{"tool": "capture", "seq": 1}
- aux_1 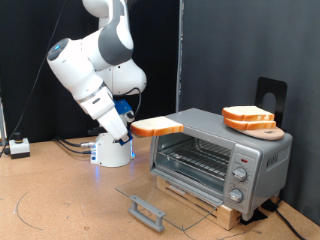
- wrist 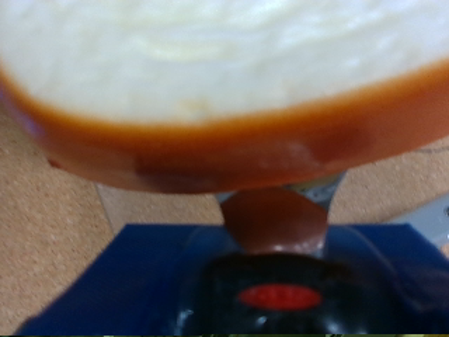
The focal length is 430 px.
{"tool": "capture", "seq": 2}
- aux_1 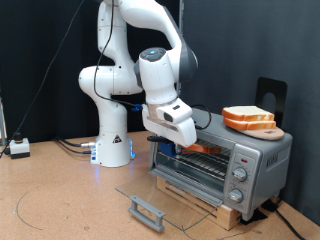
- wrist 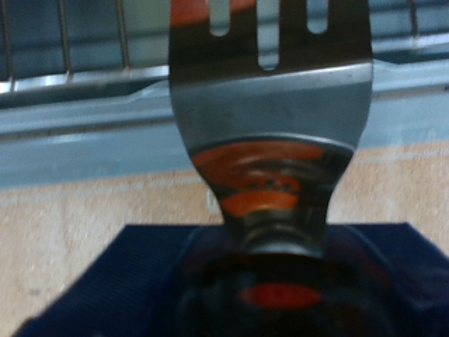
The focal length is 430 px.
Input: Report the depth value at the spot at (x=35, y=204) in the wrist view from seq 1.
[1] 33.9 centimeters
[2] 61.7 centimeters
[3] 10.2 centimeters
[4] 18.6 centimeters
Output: [1] 33.9 centimeters
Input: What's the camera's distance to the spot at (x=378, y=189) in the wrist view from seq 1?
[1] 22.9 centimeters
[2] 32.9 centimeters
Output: [2] 32.9 centimeters
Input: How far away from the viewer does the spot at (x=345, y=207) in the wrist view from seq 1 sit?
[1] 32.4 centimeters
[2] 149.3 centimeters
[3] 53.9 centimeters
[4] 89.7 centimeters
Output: [1] 32.4 centimeters
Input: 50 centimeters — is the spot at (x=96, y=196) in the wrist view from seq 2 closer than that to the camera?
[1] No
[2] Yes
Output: [2] Yes
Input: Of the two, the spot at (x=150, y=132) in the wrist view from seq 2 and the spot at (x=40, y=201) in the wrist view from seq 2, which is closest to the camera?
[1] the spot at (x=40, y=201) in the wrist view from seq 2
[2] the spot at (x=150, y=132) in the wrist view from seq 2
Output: [2] the spot at (x=150, y=132) in the wrist view from seq 2
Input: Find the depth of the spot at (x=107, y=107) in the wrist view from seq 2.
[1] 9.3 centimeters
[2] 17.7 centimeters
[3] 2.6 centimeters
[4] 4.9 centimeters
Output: [2] 17.7 centimeters
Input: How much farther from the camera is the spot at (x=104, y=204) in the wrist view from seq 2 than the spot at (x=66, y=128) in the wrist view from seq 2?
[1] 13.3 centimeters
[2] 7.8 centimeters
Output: [2] 7.8 centimeters
